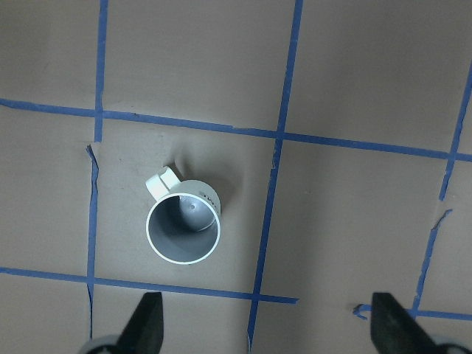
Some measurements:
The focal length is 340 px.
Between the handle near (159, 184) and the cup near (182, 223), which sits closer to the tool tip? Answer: Nearer: the handle
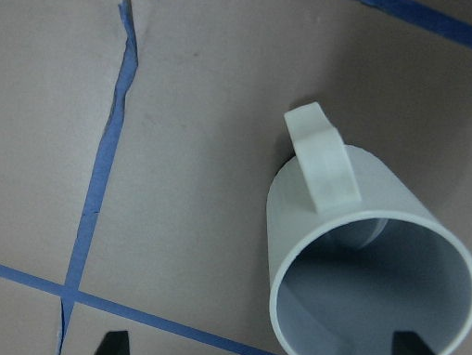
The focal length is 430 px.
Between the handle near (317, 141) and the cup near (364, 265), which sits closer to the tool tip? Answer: Nearer: the handle
